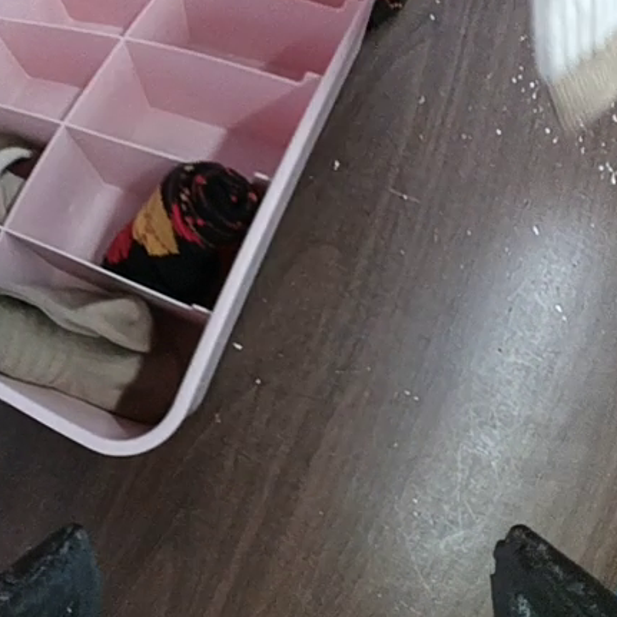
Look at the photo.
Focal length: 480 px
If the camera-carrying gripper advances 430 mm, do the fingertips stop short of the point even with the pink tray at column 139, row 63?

no

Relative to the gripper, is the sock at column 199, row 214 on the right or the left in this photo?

left

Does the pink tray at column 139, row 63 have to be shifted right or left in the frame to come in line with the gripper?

right

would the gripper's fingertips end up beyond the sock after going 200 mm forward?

yes

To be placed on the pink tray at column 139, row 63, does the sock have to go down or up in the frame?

up

